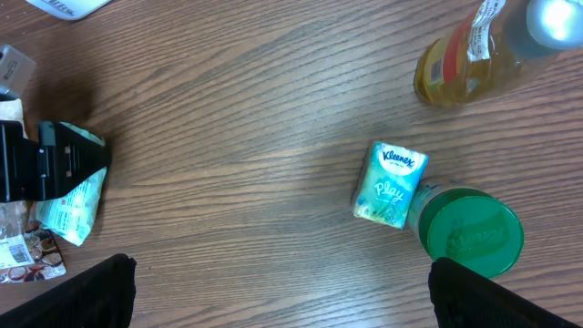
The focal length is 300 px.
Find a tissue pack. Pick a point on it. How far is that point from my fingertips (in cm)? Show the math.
Where the fingertips would meet: at (288, 271), depth ≈ 9.5 cm
Tissue pack: at (393, 167), depth ≈ 26.6 cm
Ahead = object depth - fingertip depth = 26.6 - 9.5 = 17.1 cm
Right of the fingertips ≈ 9.5 cm
Down from the fingertips ≈ -3.1 cm
Distance = √(ahead² + right² + down²) = √(17.1² + 9.5² + (-3.1)²) = 19.8 cm
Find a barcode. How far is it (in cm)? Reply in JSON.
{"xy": [438, 65], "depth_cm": 21.9}
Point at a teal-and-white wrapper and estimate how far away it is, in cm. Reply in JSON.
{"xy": [66, 214], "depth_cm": 33.6}
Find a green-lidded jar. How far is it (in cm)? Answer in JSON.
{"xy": [466, 227], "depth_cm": 21.4}
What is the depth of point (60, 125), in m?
0.256
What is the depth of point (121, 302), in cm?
8.8
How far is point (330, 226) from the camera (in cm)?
31.4
